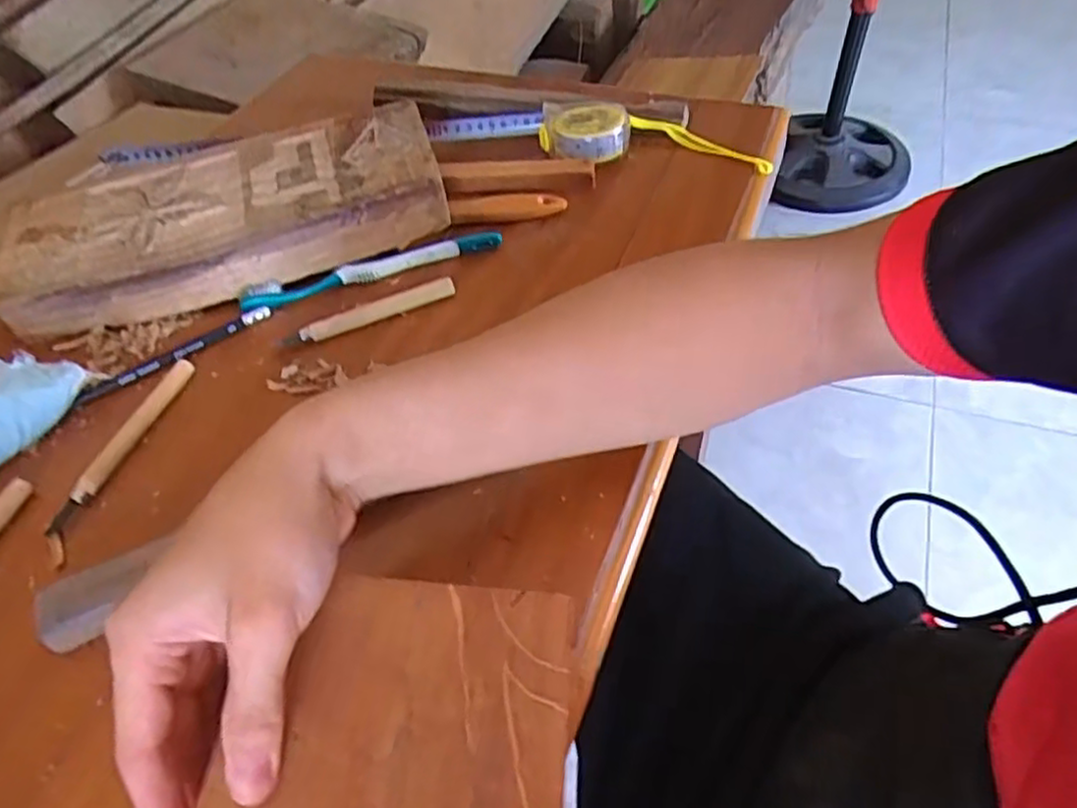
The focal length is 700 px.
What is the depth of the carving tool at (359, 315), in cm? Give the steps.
Edges: (284, 344), (454, 284)
True span parallel to the image plane ≈ 12.3 cm
Span in pixels = √((454 − 284)² + (344 − 284)²) = 180 px
Depth = focal length × true span / span in pixels = 700 × 12.3 / 180 = 47.8 cm
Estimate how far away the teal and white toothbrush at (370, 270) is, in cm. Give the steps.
Edges: (239, 306), (502, 235)
True span parallel to the image plane ≈ 19.4 cm
Span in pixels = √((502 − 239)² + (306 − 235)²) = 272 px
Depth = focal length × true span / span in pixels = 700 × 19.4 / 272 = 49.9 cm
